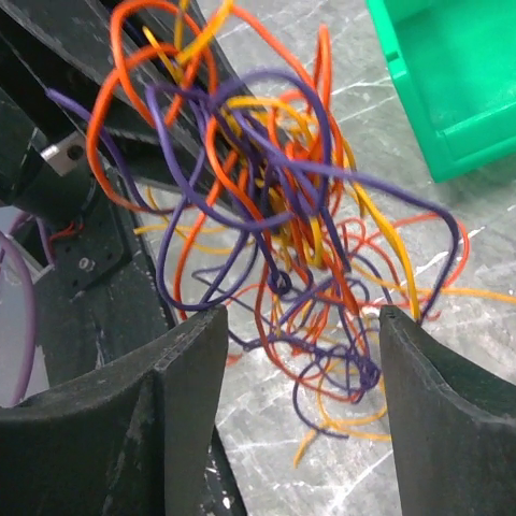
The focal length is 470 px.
left or right from the jaws to the green bin at (514, 69)	Right.
gripper advance needed to reach the green bin at (514, 69)	9 inches.
